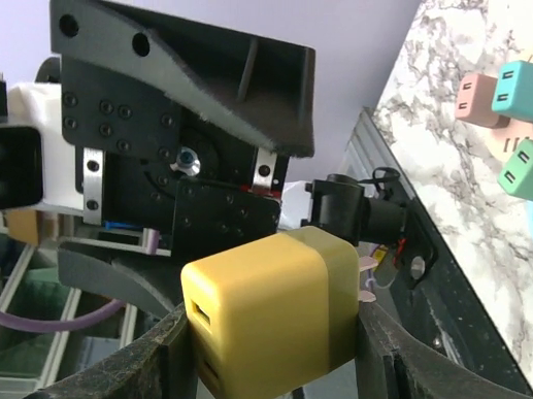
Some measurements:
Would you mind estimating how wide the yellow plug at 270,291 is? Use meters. 0.046 meters
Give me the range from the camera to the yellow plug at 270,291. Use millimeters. 110 millimeters
